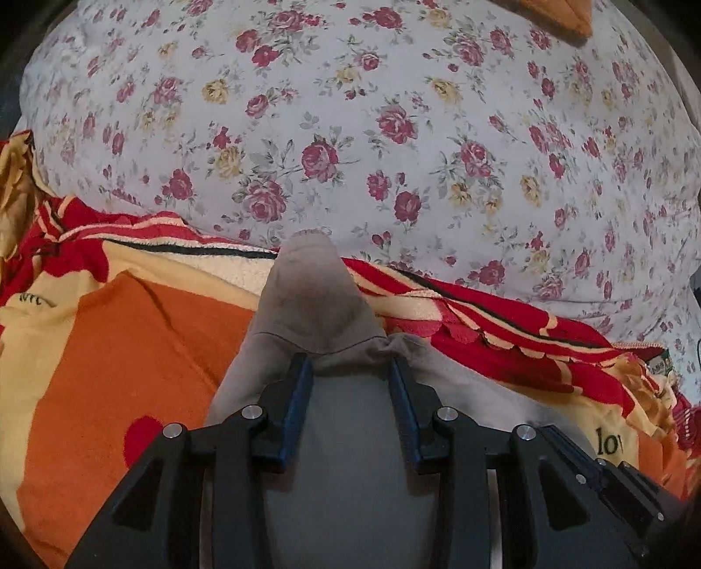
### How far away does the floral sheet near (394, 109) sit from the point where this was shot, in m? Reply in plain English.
Relative to the camera, the floral sheet near (394, 109) sits at a depth of 0.155 meters.

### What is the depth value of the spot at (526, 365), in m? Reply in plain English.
The distance between the lens and the spot at (526, 365) is 0.174 meters.

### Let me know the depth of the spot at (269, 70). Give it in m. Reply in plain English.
In this image, the depth of the spot at (269, 70) is roughly 0.141 meters.

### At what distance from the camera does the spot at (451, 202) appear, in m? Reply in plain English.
Measured from the camera, the spot at (451, 202) is 0.178 meters away.

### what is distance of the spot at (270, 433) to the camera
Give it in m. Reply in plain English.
The range from the camera to the spot at (270, 433) is 0.071 meters.

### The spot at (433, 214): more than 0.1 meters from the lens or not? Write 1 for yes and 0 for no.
1

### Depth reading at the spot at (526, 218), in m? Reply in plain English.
The distance between the lens and the spot at (526, 218) is 0.180 meters.

